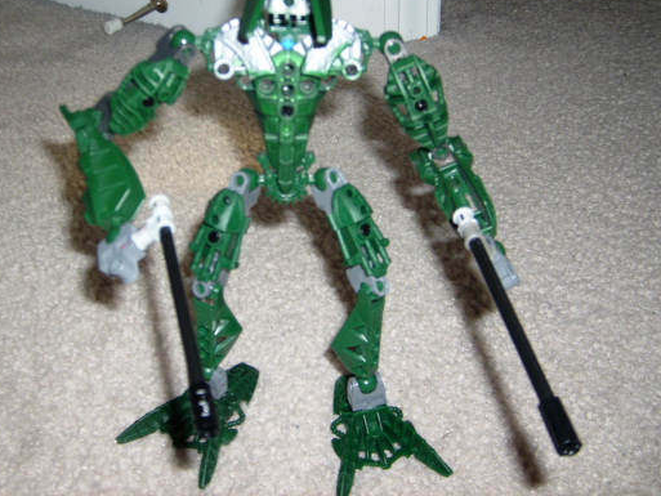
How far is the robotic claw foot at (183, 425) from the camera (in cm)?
37.2
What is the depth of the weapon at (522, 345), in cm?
27.0
